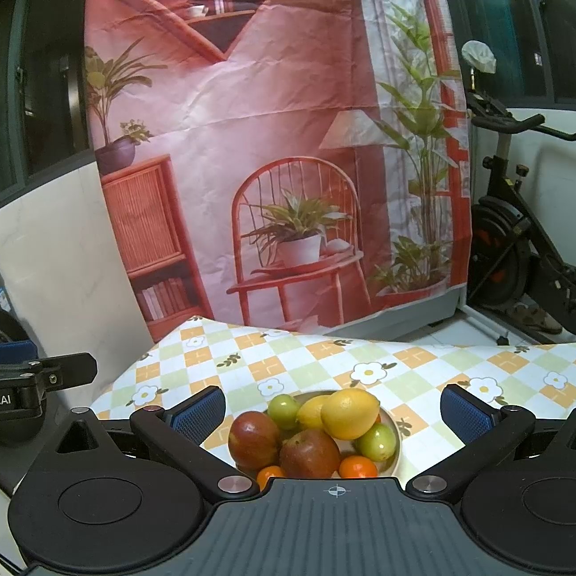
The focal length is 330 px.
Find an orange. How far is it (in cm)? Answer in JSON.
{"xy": [354, 466], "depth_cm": 32.2}
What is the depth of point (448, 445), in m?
0.368
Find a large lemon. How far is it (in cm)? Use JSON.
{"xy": [349, 413], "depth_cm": 32.9}
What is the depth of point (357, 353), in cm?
57.2
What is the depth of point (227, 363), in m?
0.584
